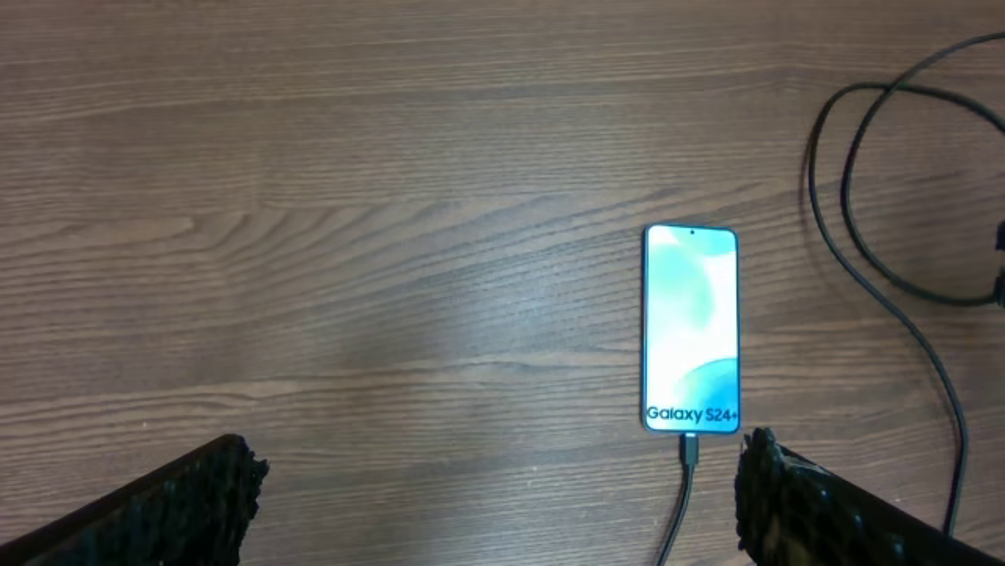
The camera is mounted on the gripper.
Before the grasp: does the phone fit within a 200 mm grip aperture?
=> Yes
Compute the real length of the phone.
=> 156 mm
